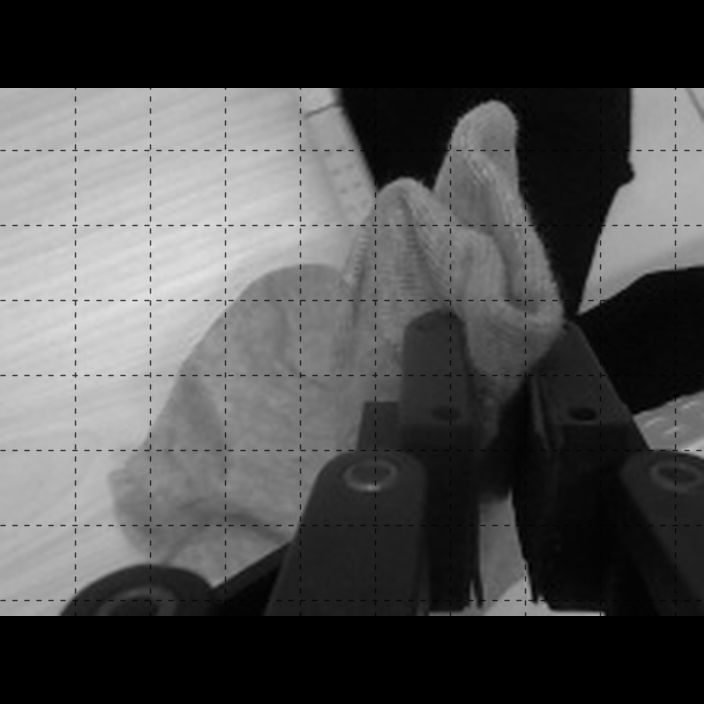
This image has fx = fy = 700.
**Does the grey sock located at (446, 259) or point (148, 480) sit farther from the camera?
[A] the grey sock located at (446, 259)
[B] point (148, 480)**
B

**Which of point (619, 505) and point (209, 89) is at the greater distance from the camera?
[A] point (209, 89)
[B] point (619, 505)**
A

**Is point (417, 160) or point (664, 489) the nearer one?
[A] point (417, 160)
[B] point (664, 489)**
B

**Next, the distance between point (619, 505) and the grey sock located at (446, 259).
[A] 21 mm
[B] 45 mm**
B

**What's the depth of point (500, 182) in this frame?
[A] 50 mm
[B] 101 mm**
B

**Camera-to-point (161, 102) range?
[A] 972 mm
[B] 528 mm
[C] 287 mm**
C

